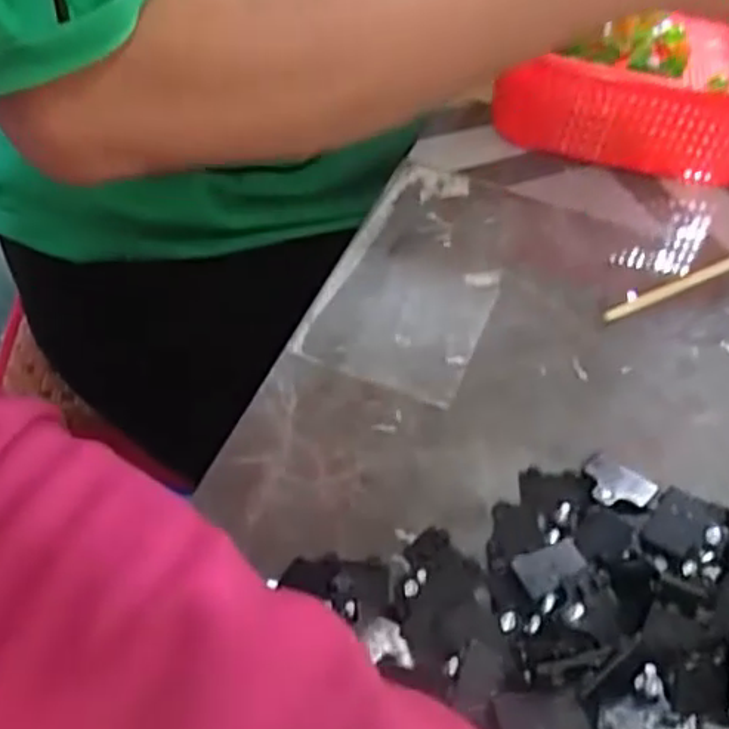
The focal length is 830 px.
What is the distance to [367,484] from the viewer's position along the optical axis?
11.79 inches

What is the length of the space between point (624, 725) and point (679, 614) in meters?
0.040

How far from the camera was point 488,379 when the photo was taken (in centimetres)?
33.3

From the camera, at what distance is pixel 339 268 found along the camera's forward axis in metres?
0.368

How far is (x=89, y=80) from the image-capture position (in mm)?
251

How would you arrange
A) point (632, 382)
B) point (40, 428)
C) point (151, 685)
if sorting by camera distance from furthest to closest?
point (632, 382) → point (40, 428) → point (151, 685)

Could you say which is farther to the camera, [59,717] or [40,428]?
[40,428]

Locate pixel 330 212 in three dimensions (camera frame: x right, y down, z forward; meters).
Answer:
(-0.018, -0.080, 0.428)

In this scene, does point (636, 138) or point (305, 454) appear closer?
point (305, 454)

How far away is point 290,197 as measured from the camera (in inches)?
16.43

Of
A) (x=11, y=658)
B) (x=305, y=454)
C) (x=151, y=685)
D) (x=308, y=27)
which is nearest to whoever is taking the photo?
(x=151, y=685)

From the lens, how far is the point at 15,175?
0.401 m

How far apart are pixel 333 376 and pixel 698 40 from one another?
1.106 feet

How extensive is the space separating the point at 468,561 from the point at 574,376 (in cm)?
9.6

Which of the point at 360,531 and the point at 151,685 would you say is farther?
the point at 360,531

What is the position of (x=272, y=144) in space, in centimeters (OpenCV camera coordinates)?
(-3.3, -7.9, 29.1)

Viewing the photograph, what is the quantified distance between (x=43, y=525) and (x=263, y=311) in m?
0.238

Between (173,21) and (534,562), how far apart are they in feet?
0.675

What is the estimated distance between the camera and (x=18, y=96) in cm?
25.3

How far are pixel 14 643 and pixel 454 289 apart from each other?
0.221 m

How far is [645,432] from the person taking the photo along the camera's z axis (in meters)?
0.324

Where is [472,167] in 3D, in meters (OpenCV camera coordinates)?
(0.054, -0.100, 0.413)

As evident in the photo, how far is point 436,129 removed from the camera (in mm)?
434
